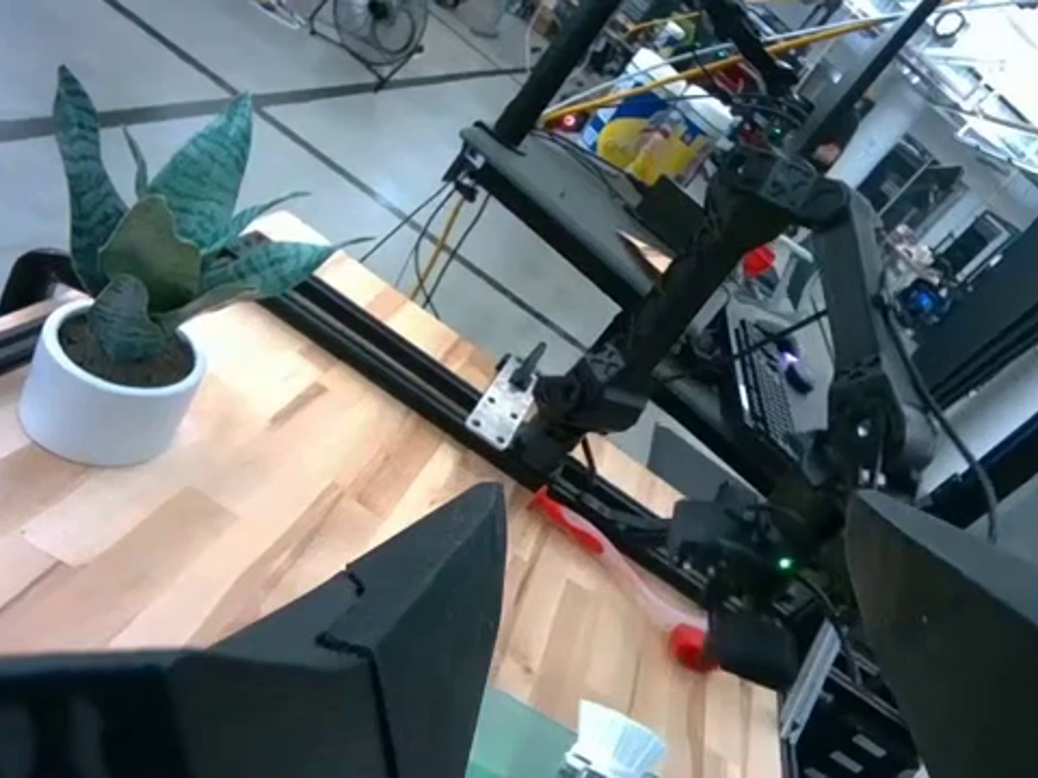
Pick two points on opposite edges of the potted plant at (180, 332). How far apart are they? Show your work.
Actual span: about 22.4 cm
Endpoints: (167, 446), (204, 128)
Span in the image = sqrt((204 - 167)^2 + (446 - 128)^2) = 320 px
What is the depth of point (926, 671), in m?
0.084
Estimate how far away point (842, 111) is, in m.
1.092
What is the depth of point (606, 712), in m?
0.534
